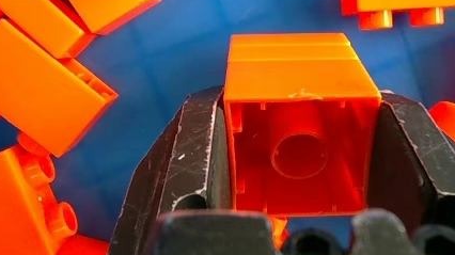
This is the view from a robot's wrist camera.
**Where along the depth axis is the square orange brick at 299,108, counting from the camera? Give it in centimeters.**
9.2

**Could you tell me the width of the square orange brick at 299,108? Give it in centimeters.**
3.2

